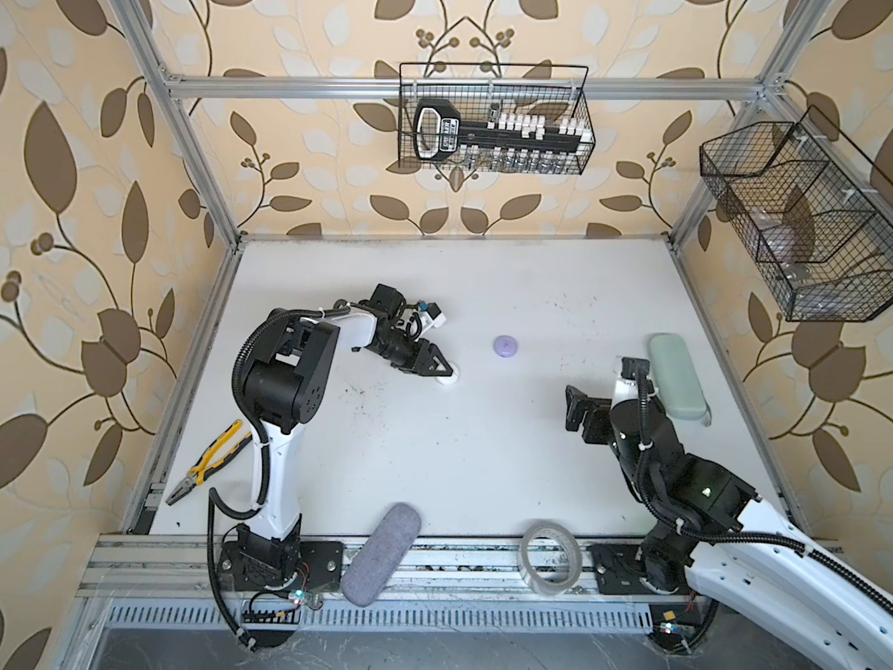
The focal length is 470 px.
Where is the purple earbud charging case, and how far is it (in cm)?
(505, 346), 100.0 cm
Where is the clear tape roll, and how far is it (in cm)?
(539, 585), 70.9 cm
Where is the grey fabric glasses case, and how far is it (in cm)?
(393, 535), 75.2 cm
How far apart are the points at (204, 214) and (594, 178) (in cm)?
95.5
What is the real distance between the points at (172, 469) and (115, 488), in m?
0.09
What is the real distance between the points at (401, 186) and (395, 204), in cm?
5.9
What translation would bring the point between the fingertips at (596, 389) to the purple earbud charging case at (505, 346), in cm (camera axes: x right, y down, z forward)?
-11.8, -4.6, 20.9
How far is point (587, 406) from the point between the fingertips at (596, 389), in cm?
9.5
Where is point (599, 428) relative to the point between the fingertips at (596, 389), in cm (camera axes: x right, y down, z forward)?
-2.8, 3.9, -9.1
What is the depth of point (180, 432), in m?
0.93
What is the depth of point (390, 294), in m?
0.88
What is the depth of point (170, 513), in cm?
81.5
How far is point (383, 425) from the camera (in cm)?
91.5
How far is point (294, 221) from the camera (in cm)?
123.9
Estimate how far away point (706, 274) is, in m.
1.19
